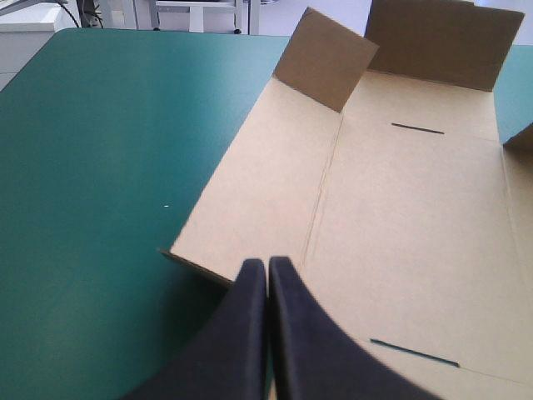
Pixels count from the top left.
Query: Would the gripper still be short of the teal-green cover seen at (101, 167) after advancing 70 centimetres in the direction it points? Write 1 for yes and 0 for no.
Result: 0
Query: how far left-right is the teal-green cover seen at (101, 167) relative to the hand
Tell me briefly.
Result: Best guess: 16.8 centimetres left.
Query: Tell me which way, left or right, the TCP should go for the box seen at (400, 226). Tell me briefly.
Result: From what I can see, right.
Query: Approach-axis distance from fingertips to the box seen at (400, 226), please. Tell me briefly.
Result: Approximately 19.6 centimetres.
